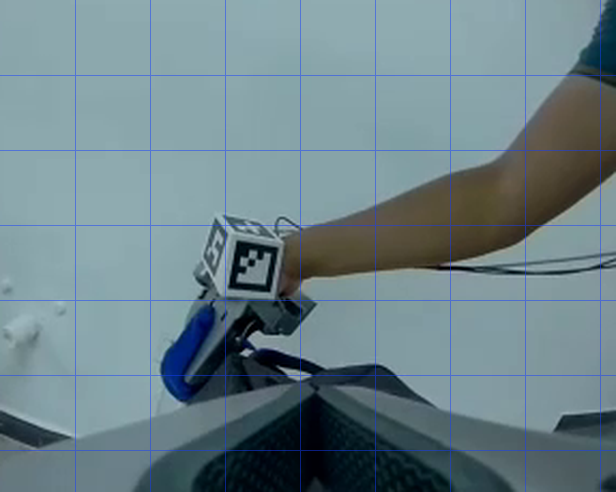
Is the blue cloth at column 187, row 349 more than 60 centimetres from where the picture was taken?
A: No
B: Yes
A
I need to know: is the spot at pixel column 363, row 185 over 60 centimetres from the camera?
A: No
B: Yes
B
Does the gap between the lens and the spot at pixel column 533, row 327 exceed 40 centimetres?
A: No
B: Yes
B
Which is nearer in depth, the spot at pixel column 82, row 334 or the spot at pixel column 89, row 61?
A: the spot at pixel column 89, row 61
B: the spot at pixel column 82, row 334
A
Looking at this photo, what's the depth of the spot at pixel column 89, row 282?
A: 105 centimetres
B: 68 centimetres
B
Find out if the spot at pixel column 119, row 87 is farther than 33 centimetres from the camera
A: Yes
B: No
A
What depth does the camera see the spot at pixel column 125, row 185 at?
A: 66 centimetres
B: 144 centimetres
A
